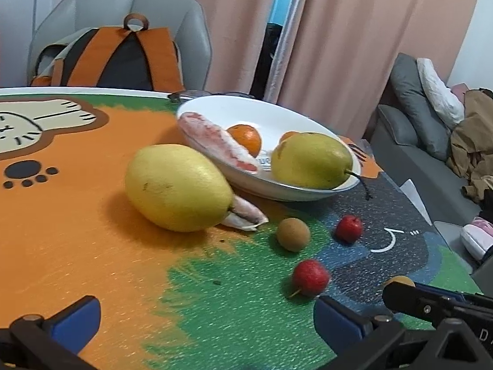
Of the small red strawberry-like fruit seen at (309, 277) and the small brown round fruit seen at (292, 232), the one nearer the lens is the small red strawberry-like fruit.
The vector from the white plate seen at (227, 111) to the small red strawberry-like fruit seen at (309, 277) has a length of 25 cm.
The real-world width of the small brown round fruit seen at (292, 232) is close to 3 cm.
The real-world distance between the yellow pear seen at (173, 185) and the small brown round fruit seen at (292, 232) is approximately 10 cm.
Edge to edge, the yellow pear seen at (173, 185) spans 8 cm.
